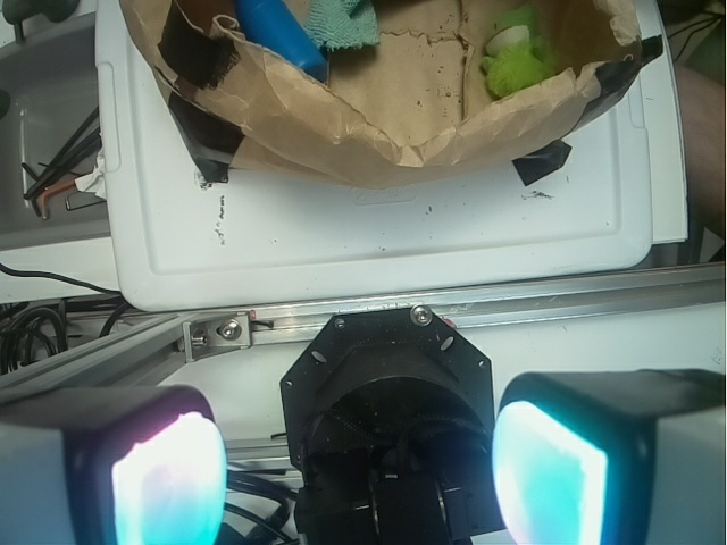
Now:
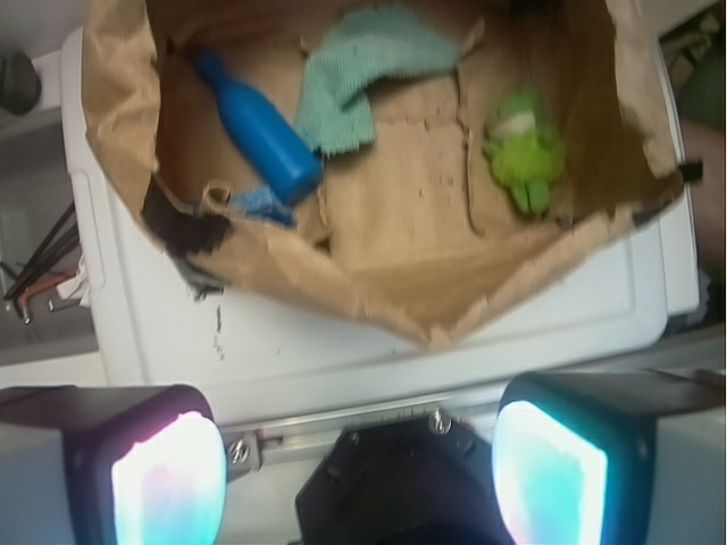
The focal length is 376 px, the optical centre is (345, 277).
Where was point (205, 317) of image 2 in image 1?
[209, 203]
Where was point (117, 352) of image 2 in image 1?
[126, 232]
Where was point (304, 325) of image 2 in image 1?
[301, 216]
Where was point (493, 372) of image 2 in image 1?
[476, 277]
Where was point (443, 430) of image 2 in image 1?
[424, 322]
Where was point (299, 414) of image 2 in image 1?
[289, 302]
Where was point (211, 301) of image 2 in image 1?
[217, 189]
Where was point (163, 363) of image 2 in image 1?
[167, 244]
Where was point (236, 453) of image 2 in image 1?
[228, 331]
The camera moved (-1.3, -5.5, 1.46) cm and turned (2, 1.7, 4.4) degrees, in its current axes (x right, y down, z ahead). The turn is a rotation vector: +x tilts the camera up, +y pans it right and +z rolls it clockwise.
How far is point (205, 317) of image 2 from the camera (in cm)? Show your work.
In image 1: (209, 203)
Lens distortion: small
With the camera's turn undone = (209, 203) rotated by (-2, -1.7, -4.4) degrees = (192, 227)
Shift in y = 227 - 317 = -90 px
Pixels from centre = 227 - 277 = -50 px
Depth = (focal length * move down - pixels from centre * move ahead) / shift = (376 * (-5.5) - (-50) * 1.46) / (-90) = (-2068 - (-73)) / (-90) = -1995 / (-90) = 22.2 cm
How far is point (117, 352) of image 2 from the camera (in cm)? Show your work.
In image 1: (126, 232)
Lens distortion: small
With the camera's turn undone = (126, 232) rotated by (-2, -1.7, -4.4) degrees = (109, 262)
Shift in y = 262 - 352 = -90 px
Pixels from centre = 262 - 277 = -15 px
Depth = (focal length * move down - pixels from centre * move ahead) / shift = (376 * (-5.5) - (-15) * 1.46) / (-90) = (-2068 - (-21.9)) / (-90) = -2046.1 / (-90) = 22.7 cm
